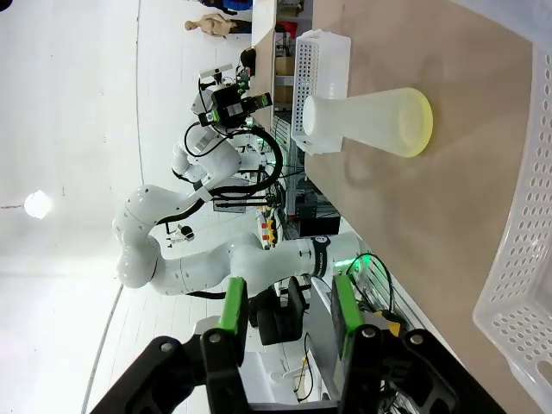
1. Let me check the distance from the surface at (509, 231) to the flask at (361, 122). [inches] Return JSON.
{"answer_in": 9.2}
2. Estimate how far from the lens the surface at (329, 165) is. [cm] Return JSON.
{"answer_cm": 81.0}
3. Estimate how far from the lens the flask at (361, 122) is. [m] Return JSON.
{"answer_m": 0.377}
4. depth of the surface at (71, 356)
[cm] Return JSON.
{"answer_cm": 230.8}
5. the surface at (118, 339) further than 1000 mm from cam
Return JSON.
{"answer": true}
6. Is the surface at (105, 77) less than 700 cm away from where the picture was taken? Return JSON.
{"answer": true}
